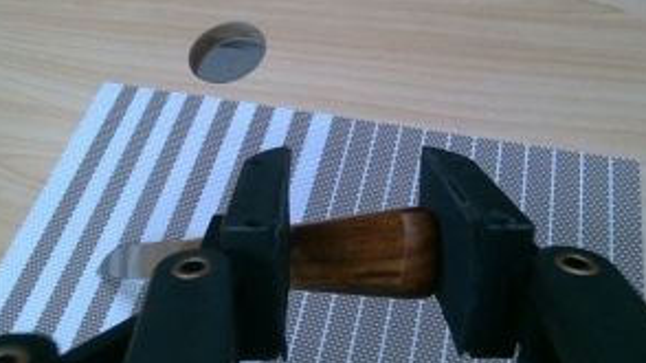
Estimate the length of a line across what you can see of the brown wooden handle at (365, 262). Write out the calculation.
Real size ≈ 1.6 cm
Endpoints: (365, 214), (365, 293)
Size in the image = 293 - 214 = 79 px
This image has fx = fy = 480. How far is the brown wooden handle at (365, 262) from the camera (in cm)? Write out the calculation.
Depth = focal length × real size / size in the image = 480 × 1.6 / 79 = 9.7 cm
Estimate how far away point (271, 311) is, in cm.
7.5
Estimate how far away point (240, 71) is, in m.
0.304
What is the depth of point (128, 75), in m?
0.302
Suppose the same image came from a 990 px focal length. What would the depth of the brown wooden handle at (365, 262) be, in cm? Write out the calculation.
Depth = focal length × real size / size in the image = 990 × 1.6 / 79 = 20.1 cm
